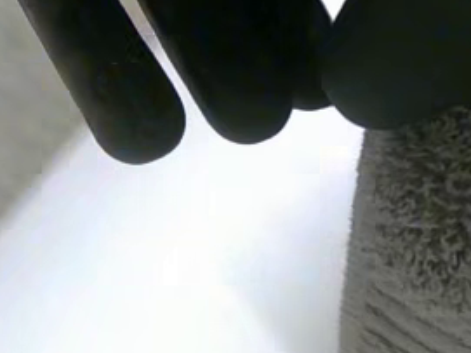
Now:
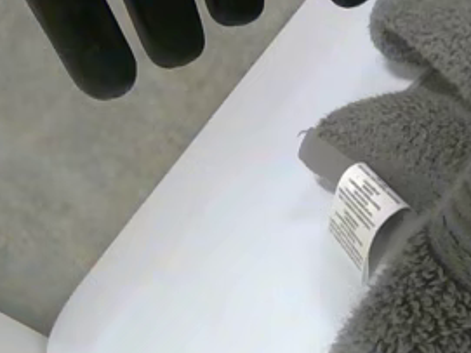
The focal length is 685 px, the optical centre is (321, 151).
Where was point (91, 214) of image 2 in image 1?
out of view
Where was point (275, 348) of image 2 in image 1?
out of view
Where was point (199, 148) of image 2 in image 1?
[22, 218]
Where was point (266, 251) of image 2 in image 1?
out of view
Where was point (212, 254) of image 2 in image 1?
out of view
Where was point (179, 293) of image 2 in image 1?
out of view
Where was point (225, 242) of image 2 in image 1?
[43, 345]
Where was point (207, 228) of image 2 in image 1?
[25, 323]
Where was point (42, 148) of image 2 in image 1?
out of view
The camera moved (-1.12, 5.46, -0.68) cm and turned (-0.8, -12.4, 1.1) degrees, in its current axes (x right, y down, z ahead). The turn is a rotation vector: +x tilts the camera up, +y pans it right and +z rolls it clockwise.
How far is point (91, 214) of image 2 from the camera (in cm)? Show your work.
Same point in image 1: out of view, so can't triangulate
Depth by eye: about 66.3 cm
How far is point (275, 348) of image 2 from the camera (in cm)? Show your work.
Same point in image 1: out of view, so can't triangulate
Depth by eye: about 32.3 cm
